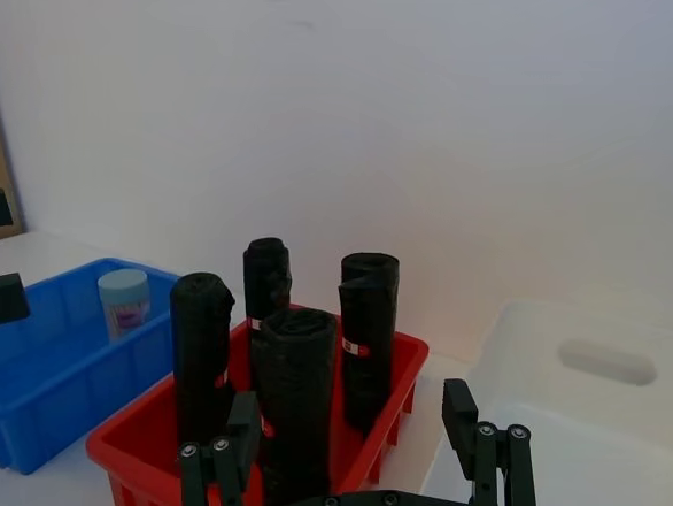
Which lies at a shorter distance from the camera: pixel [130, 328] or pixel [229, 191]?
pixel [130, 328]
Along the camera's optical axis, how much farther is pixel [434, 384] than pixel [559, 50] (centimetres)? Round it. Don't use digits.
ten centimetres
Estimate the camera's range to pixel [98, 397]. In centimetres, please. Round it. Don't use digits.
thirty-nine centimetres
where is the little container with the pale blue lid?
in the blue bin
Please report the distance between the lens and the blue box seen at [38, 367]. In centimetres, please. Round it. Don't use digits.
forty-seven centimetres
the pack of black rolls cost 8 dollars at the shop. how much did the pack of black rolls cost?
the pack of black rolls cost 8 dollars.
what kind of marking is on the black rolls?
a red and white label
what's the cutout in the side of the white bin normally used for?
gripping and carrying it
